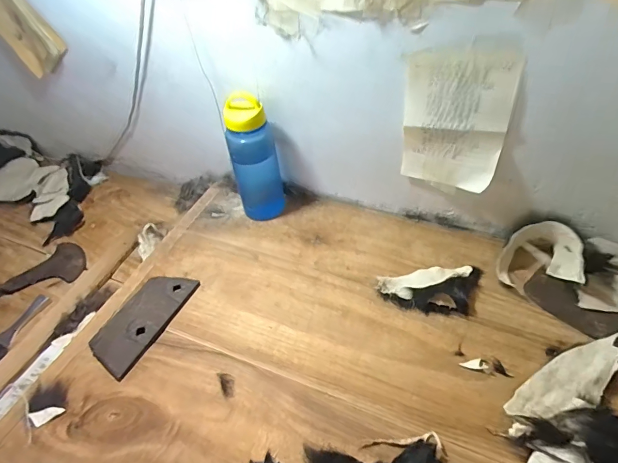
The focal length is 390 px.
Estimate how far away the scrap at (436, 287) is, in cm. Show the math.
Opposite edges: (377, 285), (476, 290)
Real size ≈ 14.9 cm
Size in pixels = √((476 - 377)² + (290 - 285)²) = 99 px
Depth = focal length × real size / size in pixels = 390 × 14.9 / 99 = 58.7 cm
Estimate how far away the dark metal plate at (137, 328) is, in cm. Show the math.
Opposite edges: (193, 279), (109, 373)
Real size ≈ 19.5 cm
Size in pixels = √((193 - 109)² + (373 - 279)²) = 126 px
Depth = focal length × real size / size in pixels = 390 × 19.5 / 126 = 60.4 cm
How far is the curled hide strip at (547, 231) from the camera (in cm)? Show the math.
Opposite edges: (496, 261), (584, 261)
Real size ≈ 13.1 cm
Size in pixels = 584 - 496 = 88 px
Depth = focal length × real size / size in pixels = 390 × 13.1 / 88 = 58.1 cm
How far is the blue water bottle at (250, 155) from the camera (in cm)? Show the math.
Opposite edges: (238, 90), (270, 219)
Real size ≈ 23.4 cm
Size in pixels = √((270 - 238)² + (219 - 90)²) = 133 px
Depth = focal length × real size / size in pixels = 390 × 23.4 / 133 = 68.6 cm
